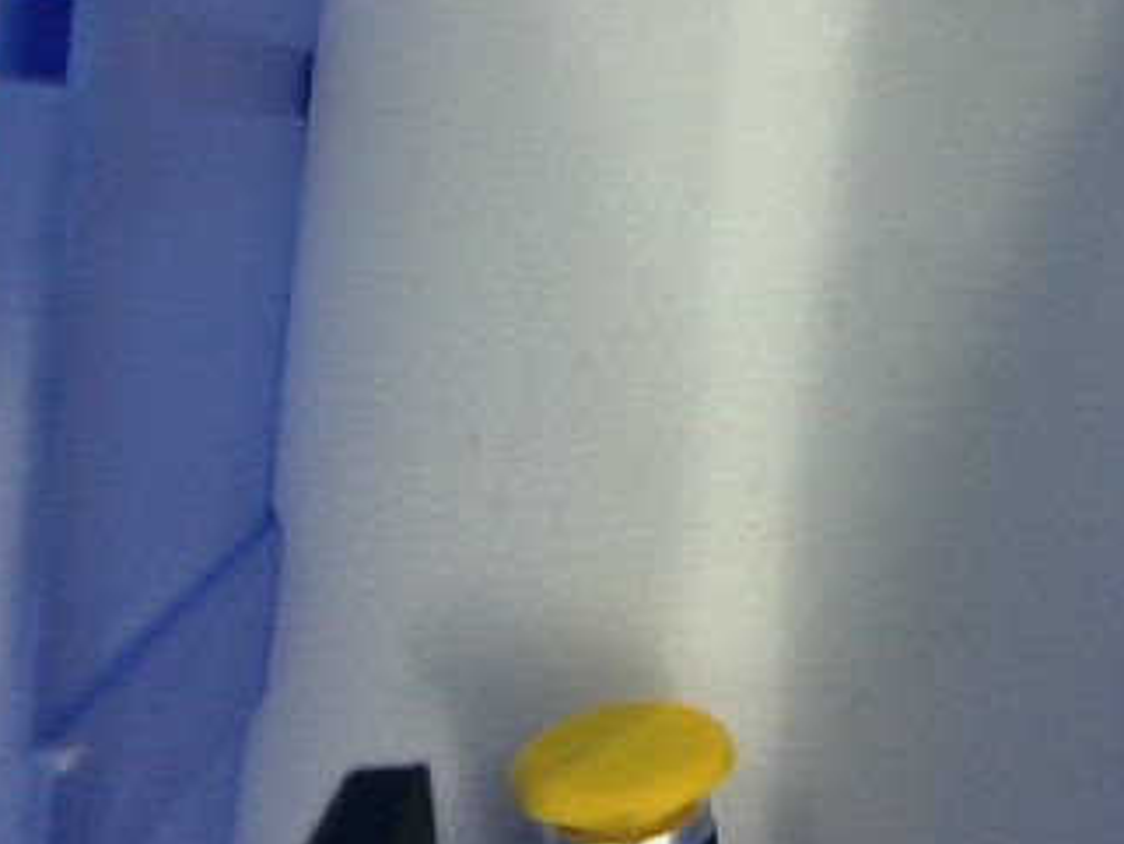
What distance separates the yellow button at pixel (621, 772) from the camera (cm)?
27.5
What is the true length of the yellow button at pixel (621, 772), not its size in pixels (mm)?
38
